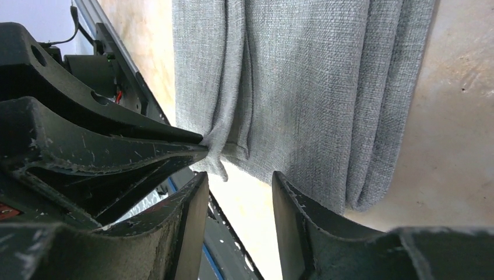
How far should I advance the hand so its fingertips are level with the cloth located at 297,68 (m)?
0.032m
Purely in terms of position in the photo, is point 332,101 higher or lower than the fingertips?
higher
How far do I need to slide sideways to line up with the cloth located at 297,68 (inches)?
1.2in to the right
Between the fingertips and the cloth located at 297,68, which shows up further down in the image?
the fingertips
